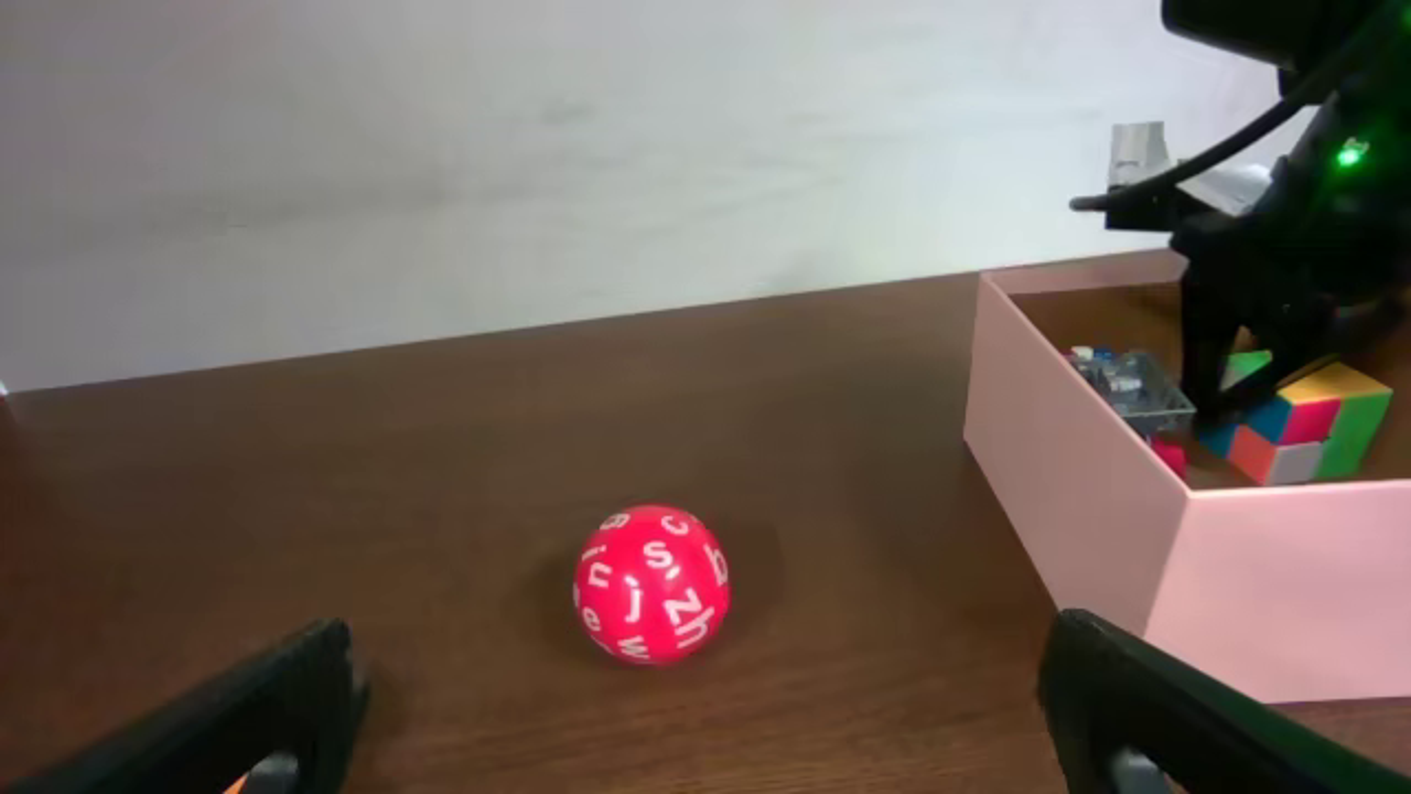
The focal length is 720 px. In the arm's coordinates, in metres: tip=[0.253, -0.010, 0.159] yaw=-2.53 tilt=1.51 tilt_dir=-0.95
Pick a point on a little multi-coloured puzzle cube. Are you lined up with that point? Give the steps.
Little multi-coloured puzzle cube: at (1301, 442)
Where the gripper would land if lowered vertically: below the image
Gap right in the image ≈ 0.281 m
Gap up in the image ≈ 0.229 m
Image right, in the arm's axes = (cos(yaw), sin(yaw)) = (cos(-2.53), sin(-2.53)) = (-0.819, -0.574)
Image up, in the arm's axes = (-sin(yaw), cos(yaw)) = (0.574, -0.819)
Move = gap right × image right + gap up × image up = 0.281 × (-0.819, -0.574) + 0.229 × (0.574, -0.819) = (-0.099, -0.349) m
Target = tip + move = (0.253, -0.010) + (-0.099, -0.349) = (0.154, -0.359) m
Length of the move = √((-0.099)² + (-0.349)²) = 0.363 m
Lined up (within 0.02 m)? 0.363 ≥ 0.02, so no
